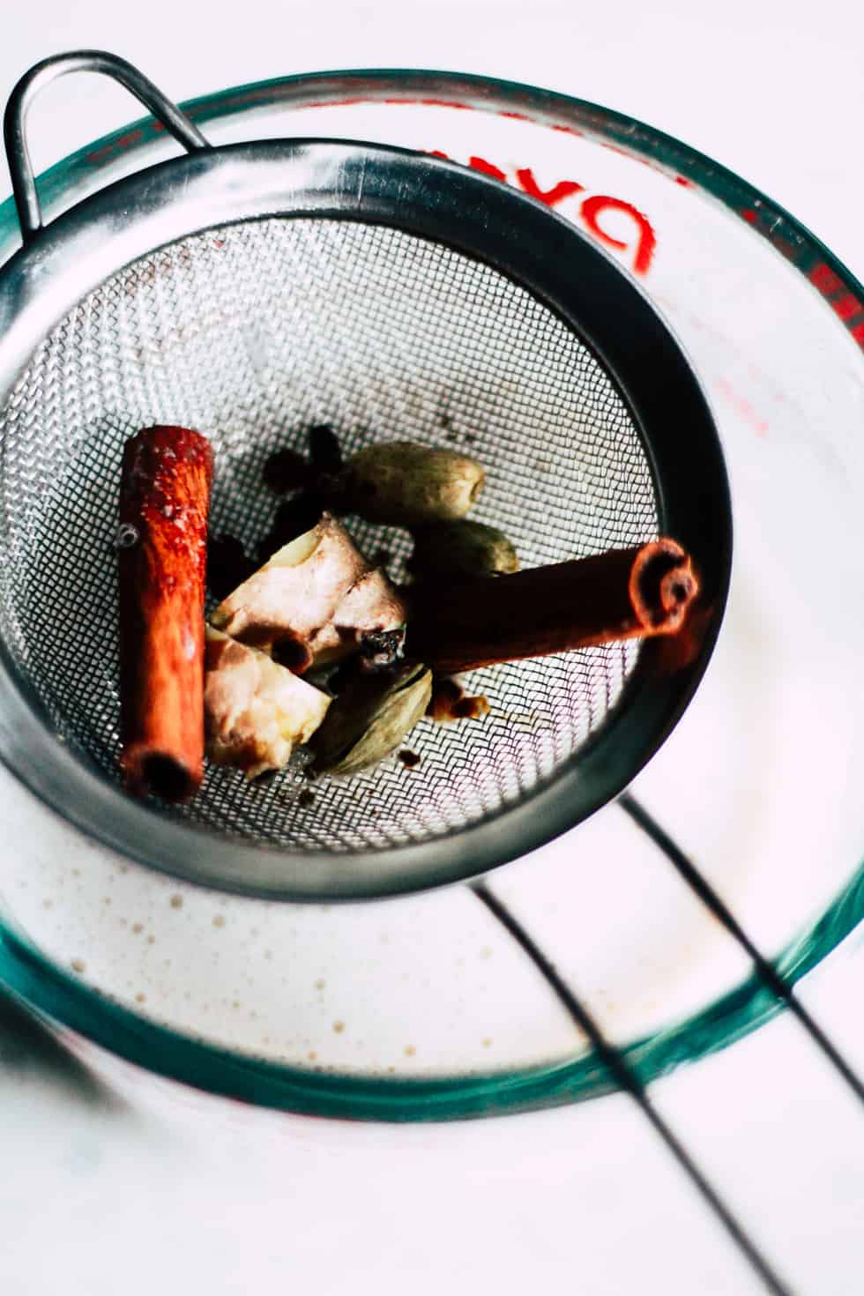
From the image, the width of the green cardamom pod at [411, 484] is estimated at 10 mm.
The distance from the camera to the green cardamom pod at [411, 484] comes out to 199 mm.
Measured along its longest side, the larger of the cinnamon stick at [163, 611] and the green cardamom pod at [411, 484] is the cinnamon stick.
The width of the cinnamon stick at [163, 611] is 9 mm.
